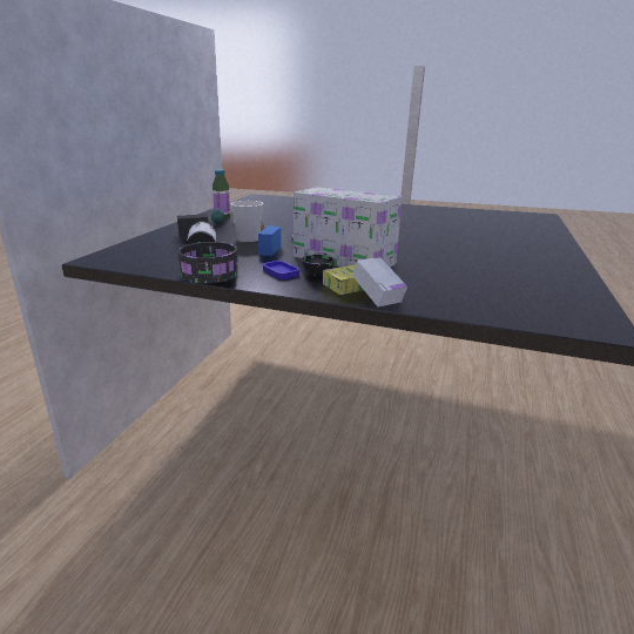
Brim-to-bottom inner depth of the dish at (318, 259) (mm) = 23
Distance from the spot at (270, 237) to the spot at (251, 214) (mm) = 124
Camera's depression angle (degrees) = 24
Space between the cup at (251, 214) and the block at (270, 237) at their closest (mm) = 48
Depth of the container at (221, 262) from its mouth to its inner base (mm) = 48
